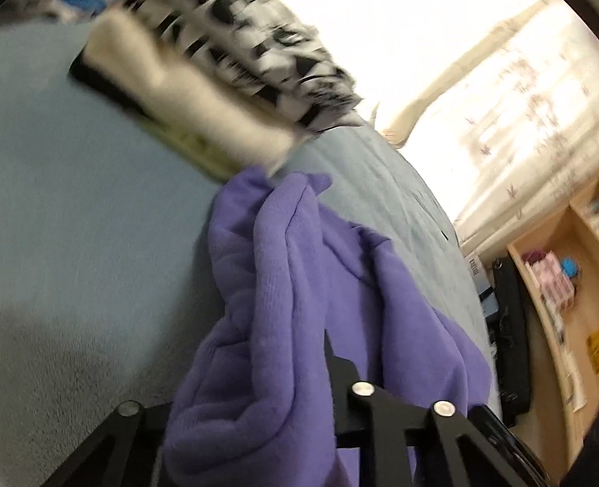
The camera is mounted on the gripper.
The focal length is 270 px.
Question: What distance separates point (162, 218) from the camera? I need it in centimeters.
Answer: 15.8

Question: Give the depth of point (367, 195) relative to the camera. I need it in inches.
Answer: 18.1

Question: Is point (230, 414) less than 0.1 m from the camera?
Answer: yes

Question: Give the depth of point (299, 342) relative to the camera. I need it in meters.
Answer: 0.077

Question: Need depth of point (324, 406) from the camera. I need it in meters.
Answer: 0.062

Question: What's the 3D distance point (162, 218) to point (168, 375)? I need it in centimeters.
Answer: 9.8

